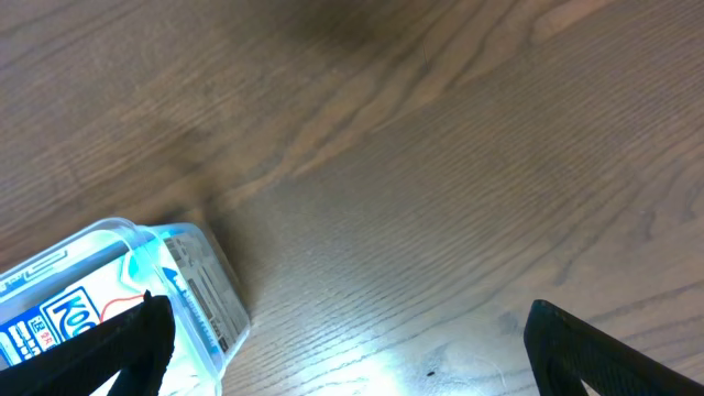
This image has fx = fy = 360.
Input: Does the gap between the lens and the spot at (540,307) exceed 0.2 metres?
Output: Nope
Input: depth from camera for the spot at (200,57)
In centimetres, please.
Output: 30.0 centimetres
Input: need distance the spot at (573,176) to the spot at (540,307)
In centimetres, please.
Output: 23.7 centimetres
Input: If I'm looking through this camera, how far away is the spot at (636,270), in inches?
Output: 11.1 inches
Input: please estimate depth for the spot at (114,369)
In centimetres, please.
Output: 7.3 centimetres
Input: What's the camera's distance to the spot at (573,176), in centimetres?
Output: 28.3 centimetres
